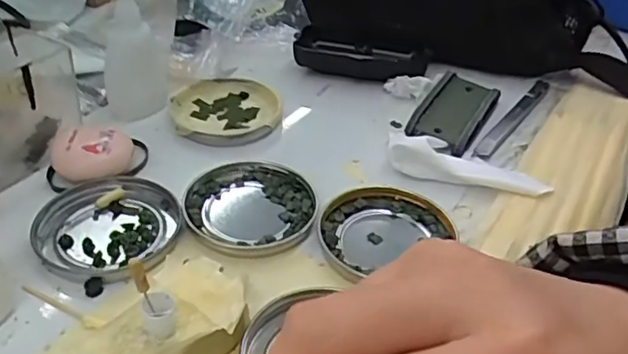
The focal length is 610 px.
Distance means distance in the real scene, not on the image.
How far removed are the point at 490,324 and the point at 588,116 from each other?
15.38 inches

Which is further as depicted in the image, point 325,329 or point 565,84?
point 565,84

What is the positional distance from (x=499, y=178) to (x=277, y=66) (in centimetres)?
22.3

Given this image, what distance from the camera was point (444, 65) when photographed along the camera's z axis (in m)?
0.54

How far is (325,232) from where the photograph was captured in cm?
35.3

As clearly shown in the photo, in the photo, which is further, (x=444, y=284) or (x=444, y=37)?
(x=444, y=37)

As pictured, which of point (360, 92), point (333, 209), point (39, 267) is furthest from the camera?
point (360, 92)

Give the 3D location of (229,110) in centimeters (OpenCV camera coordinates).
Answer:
(-6.3, -5.0, 45.6)

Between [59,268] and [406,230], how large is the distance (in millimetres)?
197

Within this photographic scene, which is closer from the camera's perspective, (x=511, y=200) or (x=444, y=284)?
(x=444, y=284)

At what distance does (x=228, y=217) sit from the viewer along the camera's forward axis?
1.202ft

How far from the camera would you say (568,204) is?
37.8 centimetres

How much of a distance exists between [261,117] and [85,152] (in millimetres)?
134

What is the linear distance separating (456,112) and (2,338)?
32.1cm

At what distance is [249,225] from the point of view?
1.192 ft

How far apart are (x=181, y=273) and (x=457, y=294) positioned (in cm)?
16.6

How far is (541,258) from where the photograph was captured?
22.3 cm

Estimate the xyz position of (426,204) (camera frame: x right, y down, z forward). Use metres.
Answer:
(0.069, 0.017, 0.371)

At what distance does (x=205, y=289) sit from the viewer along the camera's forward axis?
0.28m

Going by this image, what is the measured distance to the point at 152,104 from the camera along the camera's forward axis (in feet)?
1.46

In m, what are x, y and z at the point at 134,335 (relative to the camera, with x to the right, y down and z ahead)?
(-0.075, 0.066, 0.253)

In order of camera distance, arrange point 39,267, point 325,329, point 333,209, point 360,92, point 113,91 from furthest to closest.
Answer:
point 360,92, point 113,91, point 333,209, point 39,267, point 325,329

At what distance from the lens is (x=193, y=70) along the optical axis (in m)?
0.47
